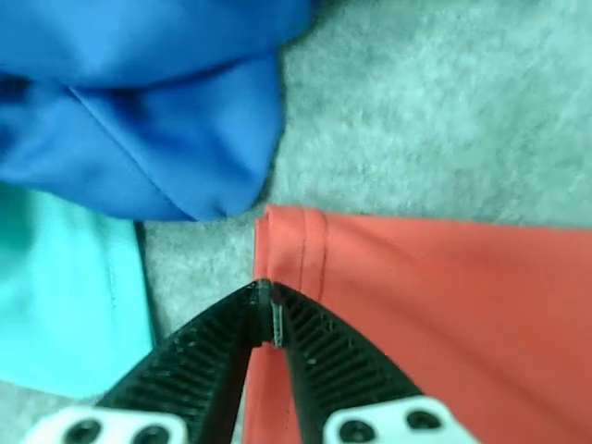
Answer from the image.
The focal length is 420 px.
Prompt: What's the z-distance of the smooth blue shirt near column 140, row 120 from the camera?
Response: Roughly 131 millimeters.

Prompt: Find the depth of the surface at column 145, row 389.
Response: Roughly 84 millimeters.

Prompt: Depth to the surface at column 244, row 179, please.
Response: Roughly 138 millimeters.

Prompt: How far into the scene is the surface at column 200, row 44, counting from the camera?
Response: Roughly 127 millimeters.

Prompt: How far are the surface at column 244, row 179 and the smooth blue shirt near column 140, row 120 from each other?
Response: Roughly 37 millimeters.

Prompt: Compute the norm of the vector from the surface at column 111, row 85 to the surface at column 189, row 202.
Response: Roughly 41 millimeters.

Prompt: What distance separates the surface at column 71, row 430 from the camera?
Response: Roughly 72 millimeters.

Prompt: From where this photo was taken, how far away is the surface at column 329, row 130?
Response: Roughly 151 millimeters.

